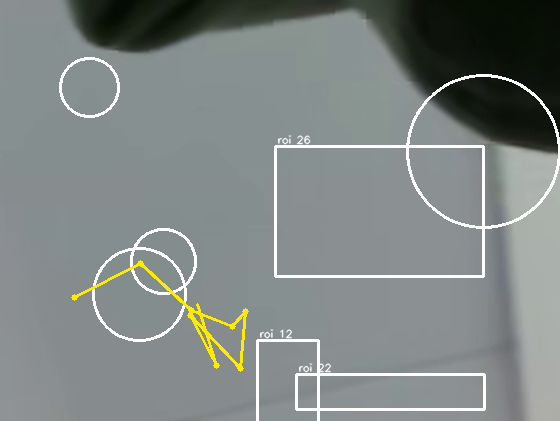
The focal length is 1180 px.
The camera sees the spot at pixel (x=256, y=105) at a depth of 818 millimeters.
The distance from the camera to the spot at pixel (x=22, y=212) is 829 millimeters.
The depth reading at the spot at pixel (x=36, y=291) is 850 millimeters.
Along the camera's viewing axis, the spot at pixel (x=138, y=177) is 829 millimeters out.
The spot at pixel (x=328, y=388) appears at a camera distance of 899 millimeters.
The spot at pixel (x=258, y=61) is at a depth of 808 millimeters.
